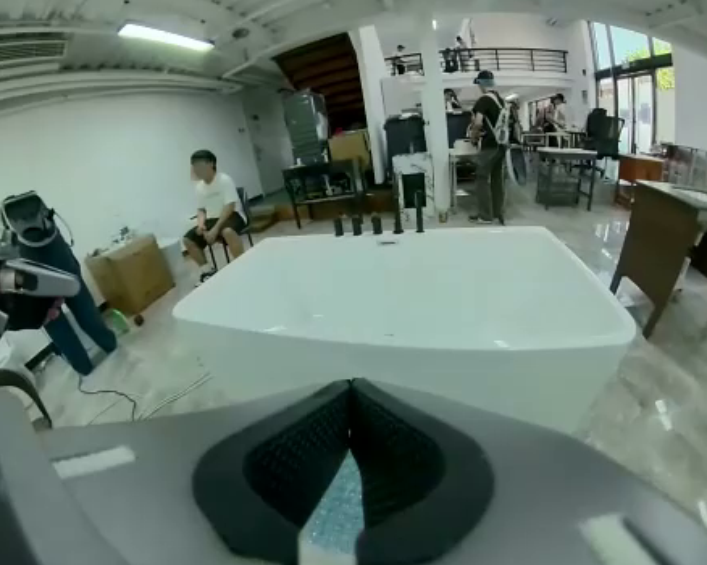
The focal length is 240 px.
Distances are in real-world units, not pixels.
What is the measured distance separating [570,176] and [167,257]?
17.424ft

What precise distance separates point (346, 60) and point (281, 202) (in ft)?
8.58

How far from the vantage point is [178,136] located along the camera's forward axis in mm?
2902

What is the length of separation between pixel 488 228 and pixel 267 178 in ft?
16.77

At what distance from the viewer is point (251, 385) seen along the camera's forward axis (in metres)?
0.85

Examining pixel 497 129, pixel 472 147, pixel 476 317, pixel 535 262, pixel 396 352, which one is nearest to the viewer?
pixel 396 352

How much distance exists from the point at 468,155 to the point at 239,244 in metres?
2.71

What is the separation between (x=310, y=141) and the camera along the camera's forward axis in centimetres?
330.7

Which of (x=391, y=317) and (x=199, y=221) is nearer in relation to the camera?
(x=391, y=317)

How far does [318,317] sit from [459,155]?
2.59m

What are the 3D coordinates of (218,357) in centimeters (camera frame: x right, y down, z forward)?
(-49.5, 28.3, 82.5)

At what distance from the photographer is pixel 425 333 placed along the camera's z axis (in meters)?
1.16

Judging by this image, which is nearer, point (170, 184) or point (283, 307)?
point (283, 307)

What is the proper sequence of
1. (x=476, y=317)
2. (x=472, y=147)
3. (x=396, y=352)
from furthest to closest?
(x=472, y=147), (x=476, y=317), (x=396, y=352)

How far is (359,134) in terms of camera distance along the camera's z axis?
2.97m

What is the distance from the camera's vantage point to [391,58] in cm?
637.4

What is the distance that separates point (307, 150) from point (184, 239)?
229.7cm

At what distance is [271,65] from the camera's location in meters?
3.04

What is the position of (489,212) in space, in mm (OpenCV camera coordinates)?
(1577, -790, 2522)

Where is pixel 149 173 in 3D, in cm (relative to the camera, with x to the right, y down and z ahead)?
(-285.0, -145.5, 260.0)

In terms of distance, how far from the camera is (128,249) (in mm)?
1887

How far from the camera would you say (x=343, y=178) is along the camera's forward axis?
366.6 cm
